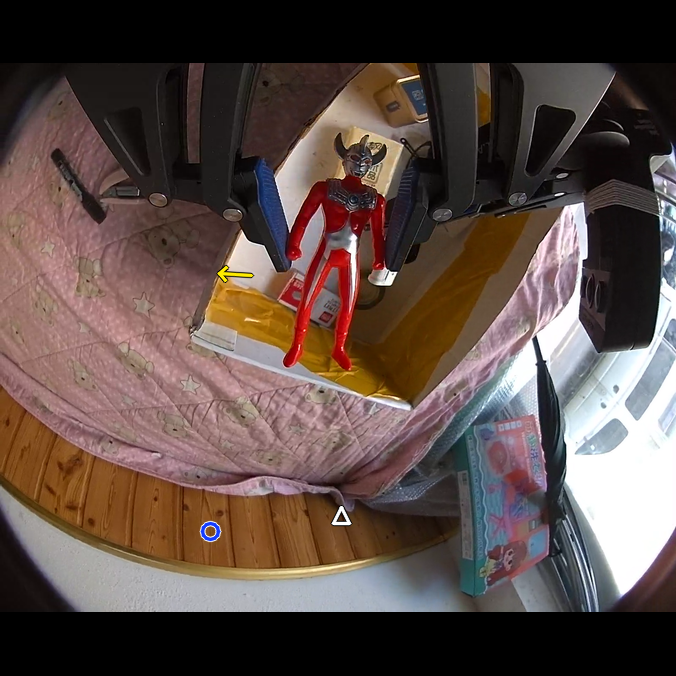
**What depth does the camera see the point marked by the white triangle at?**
0.517 m

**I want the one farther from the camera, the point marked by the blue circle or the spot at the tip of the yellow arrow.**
the point marked by the blue circle

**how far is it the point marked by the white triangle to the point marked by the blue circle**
0.319 m

